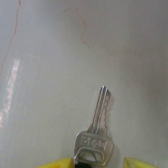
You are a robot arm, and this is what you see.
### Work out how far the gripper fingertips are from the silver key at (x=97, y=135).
Looks like 2.8 centimeters.

